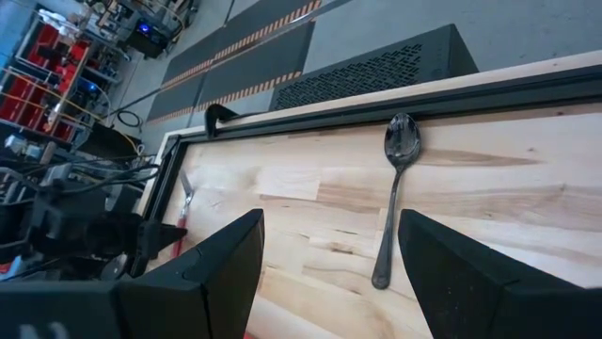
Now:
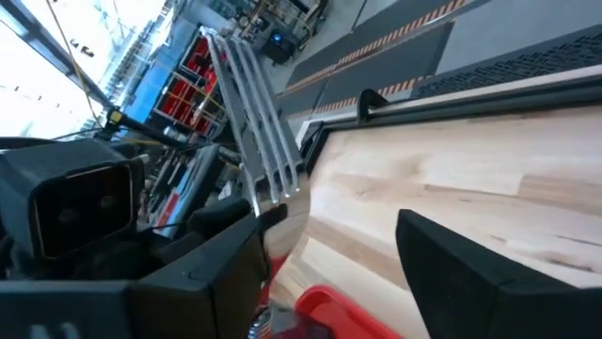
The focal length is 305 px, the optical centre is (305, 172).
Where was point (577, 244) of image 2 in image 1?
[345, 234]
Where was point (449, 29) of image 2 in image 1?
[311, 28]
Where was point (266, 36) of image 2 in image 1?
[131, 26]
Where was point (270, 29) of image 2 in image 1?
[135, 18]
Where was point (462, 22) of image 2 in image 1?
[321, 22]
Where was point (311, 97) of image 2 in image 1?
[191, 94]
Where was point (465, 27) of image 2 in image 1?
[324, 27]
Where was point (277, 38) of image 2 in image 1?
[144, 28]
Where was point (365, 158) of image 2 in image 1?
[217, 171]
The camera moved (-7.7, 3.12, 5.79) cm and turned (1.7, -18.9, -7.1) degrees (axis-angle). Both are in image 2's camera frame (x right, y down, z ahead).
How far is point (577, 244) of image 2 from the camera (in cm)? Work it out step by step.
In image 1: (345, 234)
Lens distortion: small
Corrected for the turn = (345, 234) rotated by (-1.7, 18.9, 7.1) degrees = (447, 262)
Shift in x = 447 − 577 = -130 px
Pixels from centre = 447 − 305 = 142 px
Depth = (focal length × move right − pixels from centre × move ahead) ÷ shift = (305 × (-7.7) − 142 × 5.79) ÷ (-130) = (-2348.5 − 822.18) ÷ (-130) = -3170.68 ÷ (-130) = 24.4 cm
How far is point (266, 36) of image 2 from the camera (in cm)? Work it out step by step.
In image 1: (131, 26)
Lens distortion: small
Corrected for the turn = (131, 26) rotated by (-1.7, 18.9, 7.1) degrees = (264, 40)
Shift in y = 40 − 36 = 4 px, too small to triangulate
Estimated depth ≈ 495.9 cm
